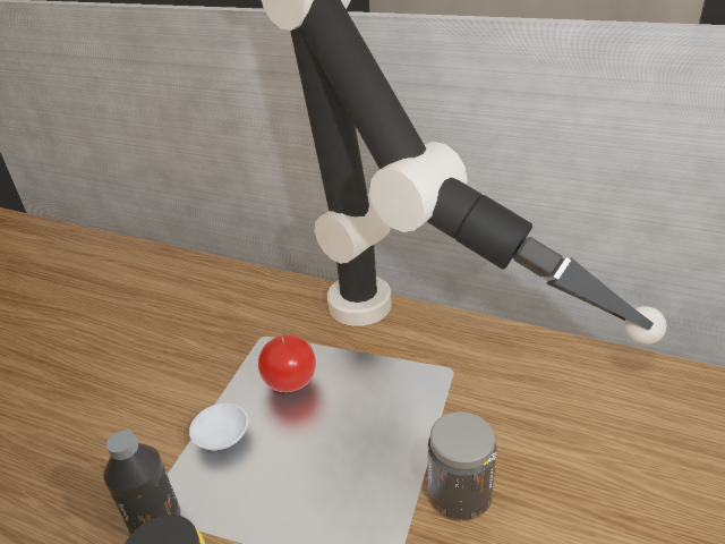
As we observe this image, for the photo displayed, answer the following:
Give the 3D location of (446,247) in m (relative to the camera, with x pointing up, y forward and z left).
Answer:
(0.046, 1.165, -0.158)

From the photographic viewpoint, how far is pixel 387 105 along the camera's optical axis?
742 millimetres

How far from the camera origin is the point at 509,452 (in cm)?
79.5

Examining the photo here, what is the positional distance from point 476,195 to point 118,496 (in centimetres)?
52.2

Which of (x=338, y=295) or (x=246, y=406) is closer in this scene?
(x=246, y=406)

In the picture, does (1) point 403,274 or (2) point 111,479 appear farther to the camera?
(1) point 403,274

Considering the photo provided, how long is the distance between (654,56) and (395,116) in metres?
0.385

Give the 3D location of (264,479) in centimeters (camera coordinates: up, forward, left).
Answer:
(-26.2, 78.6, 12.4)

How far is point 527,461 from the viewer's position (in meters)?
0.782

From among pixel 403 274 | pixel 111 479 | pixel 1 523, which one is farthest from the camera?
pixel 403 274

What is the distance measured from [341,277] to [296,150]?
32.0 centimetres

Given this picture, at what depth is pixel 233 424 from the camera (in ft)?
2.817

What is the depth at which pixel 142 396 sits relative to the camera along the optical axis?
3.027 feet

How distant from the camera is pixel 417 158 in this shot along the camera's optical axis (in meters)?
0.728

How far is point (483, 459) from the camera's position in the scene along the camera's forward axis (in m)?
0.666

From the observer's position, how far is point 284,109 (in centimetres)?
114.8

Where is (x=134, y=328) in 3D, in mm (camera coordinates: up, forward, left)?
(-95, 1056, 387)

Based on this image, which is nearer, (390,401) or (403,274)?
(390,401)

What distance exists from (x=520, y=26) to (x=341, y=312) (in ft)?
1.659

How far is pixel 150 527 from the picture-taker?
0.611 metres

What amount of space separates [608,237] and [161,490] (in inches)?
30.15

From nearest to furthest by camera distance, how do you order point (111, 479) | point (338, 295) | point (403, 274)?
point (111, 479) → point (338, 295) → point (403, 274)

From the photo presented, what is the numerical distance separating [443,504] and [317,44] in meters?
0.570
